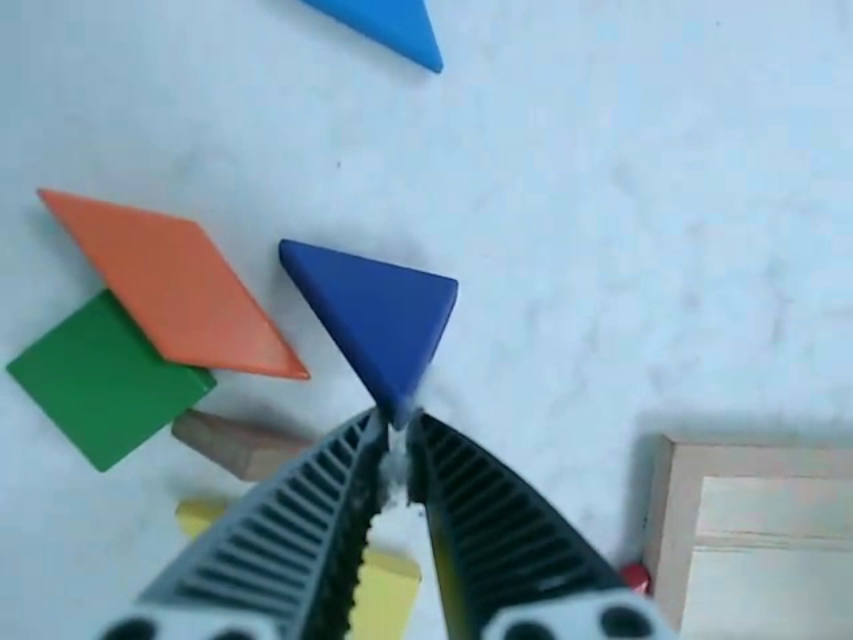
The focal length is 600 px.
From which side should air be blown at the green square to move it toward the photo's middle, left or right?
left
In a mirrored copy of this image, which would be further right, the green square or the dark blue triangle seen at (377, 312)?
the green square
Suppose the image is a map with north at the top. Is the green square north of the orange parallelogram?
no
Which side of the orange parallelogram, left or right from the camera's view, is nearer to the dark blue triangle seen at (377, 312) for a hand to reach in?
right
Which way, left or right in the image, would the orange parallelogram be shoved if the lighter blue triangle seen at (380, 20) were pushed straight into it?
left
